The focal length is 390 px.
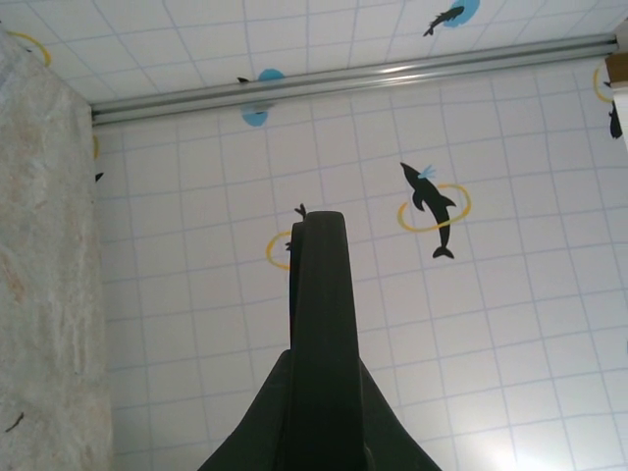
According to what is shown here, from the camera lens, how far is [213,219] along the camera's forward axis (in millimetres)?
676

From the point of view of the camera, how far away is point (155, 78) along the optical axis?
24.75 inches

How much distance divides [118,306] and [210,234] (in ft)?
0.65

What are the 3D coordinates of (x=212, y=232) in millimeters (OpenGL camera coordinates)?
(-176, 9, -673)

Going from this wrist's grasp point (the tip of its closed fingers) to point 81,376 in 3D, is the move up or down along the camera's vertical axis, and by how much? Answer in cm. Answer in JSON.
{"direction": "down", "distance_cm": 15.0}

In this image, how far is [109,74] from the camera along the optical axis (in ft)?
1.97

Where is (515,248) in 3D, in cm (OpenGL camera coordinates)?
(36.0, -2.0, -67.9)

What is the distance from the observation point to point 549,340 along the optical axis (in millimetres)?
659

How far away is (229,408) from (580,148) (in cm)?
78.0

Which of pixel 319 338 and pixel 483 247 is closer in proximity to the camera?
pixel 319 338

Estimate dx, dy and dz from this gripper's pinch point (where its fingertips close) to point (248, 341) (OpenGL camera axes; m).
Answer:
(-0.110, -0.144, -0.554)

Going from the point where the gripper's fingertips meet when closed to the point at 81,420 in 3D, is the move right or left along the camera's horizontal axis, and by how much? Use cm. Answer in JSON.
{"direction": "left", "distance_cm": 29.8}

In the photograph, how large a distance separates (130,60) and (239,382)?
21.05 inches

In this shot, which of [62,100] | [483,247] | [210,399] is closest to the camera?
[62,100]

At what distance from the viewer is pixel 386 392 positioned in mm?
643

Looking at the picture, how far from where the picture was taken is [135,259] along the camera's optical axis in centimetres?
66.4

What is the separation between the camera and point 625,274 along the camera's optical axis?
67.6 cm

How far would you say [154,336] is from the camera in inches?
25.48

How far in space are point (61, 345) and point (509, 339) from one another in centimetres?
67.8

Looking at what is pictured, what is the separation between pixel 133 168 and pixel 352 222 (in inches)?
15.86

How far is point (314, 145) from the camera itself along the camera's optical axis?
69.7 centimetres

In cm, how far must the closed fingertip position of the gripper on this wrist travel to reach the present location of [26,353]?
45.3

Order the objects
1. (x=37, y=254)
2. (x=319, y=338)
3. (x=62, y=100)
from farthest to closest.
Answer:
(x=62, y=100), (x=37, y=254), (x=319, y=338)

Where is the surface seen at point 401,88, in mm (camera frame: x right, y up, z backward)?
(166, 277, -714)

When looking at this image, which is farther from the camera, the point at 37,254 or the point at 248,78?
the point at 248,78

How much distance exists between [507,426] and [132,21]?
0.84 meters

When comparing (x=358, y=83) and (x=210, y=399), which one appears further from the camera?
(x=358, y=83)
